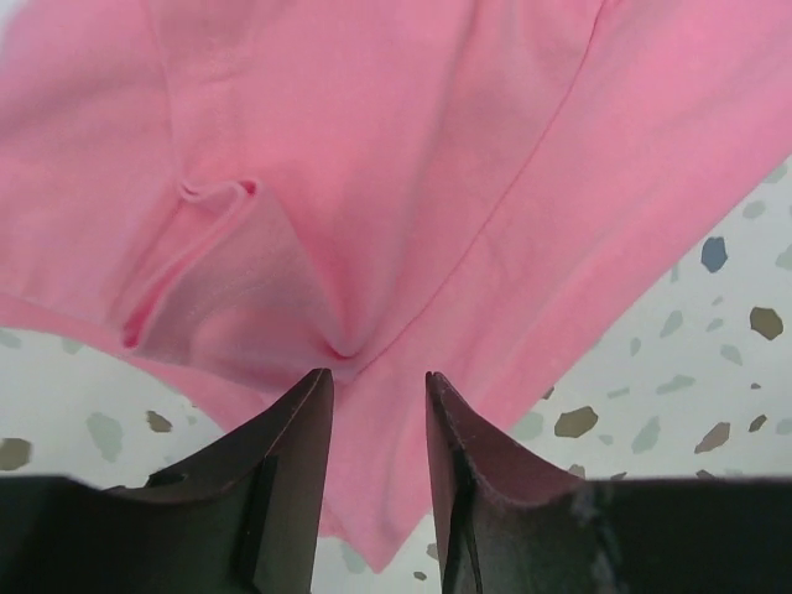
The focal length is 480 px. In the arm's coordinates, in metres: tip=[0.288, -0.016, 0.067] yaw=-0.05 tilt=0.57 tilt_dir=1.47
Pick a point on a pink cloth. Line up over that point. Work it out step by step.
Pink cloth: pixel (260, 192)
Where the gripper would land: (377, 327)
Error right in the image ≈ -0.041 m
Error up in the image ≈ 0.054 m
Image right, in the arm's axes = (cos(yaw), sin(yaw)) = (cos(-0.05), sin(-0.05)) = (0.999, -0.050)
Image up, in the arm's axes = (-sin(yaw), cos(yaw)) = (0.050, 0.999)
Move = error right × image right + error up × image up = -0.041 × (0.999, -0.050) + 0.054 × (0.050, 0.999) = (-0.038, 0.056) m
Target = tip + move = (0.288, -0.016) + (-0.038, 0.056) = (0.250, 0.040) m
Length of the move = √((-0.038)² + 0.056²) = 0.068 m
Lined up before moving (within 0.02 m)? 0.068 ≥ 0.02, so no
